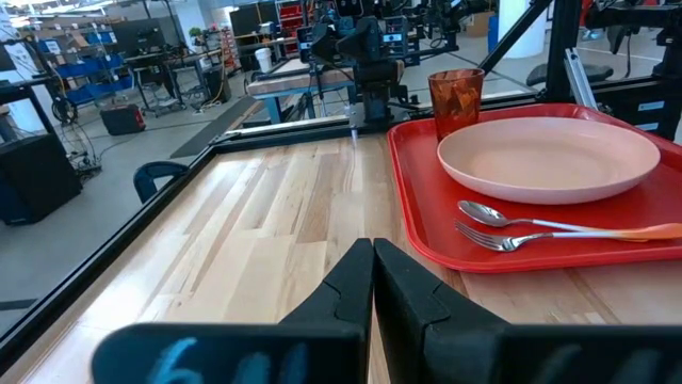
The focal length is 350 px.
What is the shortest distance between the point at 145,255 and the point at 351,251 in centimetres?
44.4

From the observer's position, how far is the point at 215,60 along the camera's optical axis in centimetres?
475.2

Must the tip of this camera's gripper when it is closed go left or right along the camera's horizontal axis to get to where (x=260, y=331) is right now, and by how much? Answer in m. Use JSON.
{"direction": "left", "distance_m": 0.018}

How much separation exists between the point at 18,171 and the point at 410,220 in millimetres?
3481

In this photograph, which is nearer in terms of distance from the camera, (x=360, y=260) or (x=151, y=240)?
(x=360, y=260)

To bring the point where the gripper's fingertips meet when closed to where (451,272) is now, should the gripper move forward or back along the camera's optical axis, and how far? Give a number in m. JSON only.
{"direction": "forward", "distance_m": 0.219}

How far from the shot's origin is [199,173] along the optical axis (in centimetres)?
69.4

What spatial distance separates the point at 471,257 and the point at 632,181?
200 mm

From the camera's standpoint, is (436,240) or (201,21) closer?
(436,240)

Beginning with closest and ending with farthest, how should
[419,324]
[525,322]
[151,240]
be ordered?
[419,324]
[525,322]
[151,240]

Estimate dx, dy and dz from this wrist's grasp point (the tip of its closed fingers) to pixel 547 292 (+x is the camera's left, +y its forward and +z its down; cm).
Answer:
(-16.3, 18.1, 6.3)

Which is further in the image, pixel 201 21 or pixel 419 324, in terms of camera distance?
pixel 201 21

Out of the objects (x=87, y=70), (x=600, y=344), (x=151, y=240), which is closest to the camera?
(x=600, y=344)

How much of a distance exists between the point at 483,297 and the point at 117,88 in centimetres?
547.1

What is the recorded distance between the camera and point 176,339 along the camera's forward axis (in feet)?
0.11

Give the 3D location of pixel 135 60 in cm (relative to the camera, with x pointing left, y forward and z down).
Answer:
(269.9, 444.5, -176.0)

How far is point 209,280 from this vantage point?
1.255ft

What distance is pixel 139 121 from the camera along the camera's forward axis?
4669mm

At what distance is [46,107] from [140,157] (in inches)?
43.83

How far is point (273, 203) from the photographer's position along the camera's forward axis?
0.52m

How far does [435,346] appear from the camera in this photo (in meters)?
0.06

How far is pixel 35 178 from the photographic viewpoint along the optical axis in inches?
109.29

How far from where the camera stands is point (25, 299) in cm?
186.0

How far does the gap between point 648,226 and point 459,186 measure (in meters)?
0.20

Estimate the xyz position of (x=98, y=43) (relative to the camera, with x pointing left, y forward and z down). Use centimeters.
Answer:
(305.5, 425.9, -190.2)

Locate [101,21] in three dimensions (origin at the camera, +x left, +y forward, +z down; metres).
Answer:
(3.008, 4.248, -2.162)

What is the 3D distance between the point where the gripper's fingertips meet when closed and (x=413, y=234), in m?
0.26
